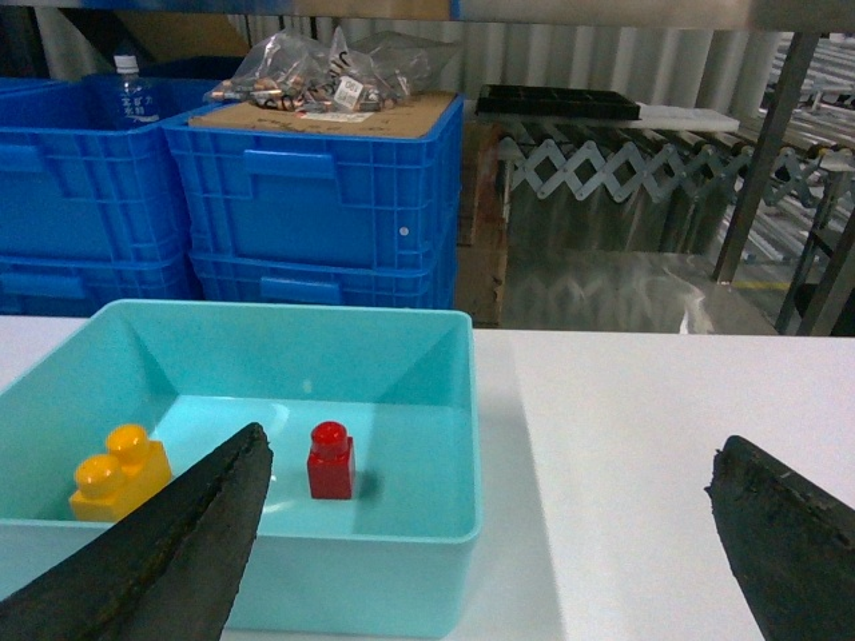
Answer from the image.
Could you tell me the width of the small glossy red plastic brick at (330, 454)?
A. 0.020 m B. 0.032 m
B.
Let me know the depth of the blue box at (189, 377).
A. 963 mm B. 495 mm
B.
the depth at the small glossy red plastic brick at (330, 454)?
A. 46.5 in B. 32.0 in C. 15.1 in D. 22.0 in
C.
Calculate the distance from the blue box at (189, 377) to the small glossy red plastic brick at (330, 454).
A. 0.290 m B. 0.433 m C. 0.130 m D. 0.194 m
D.
